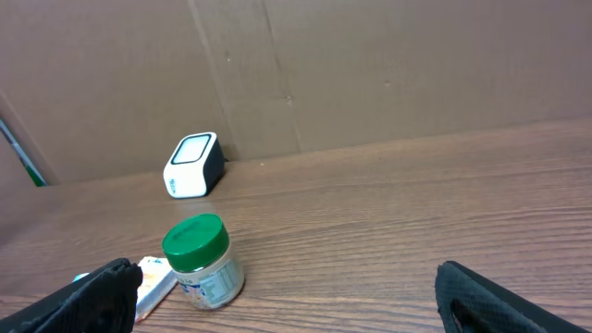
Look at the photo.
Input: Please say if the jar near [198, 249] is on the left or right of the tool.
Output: The answer is left.
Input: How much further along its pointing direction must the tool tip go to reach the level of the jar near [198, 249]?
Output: 15.8 centimetres more.
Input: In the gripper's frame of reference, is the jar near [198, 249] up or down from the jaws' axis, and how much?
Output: You'd move 12.4 centimetres down.
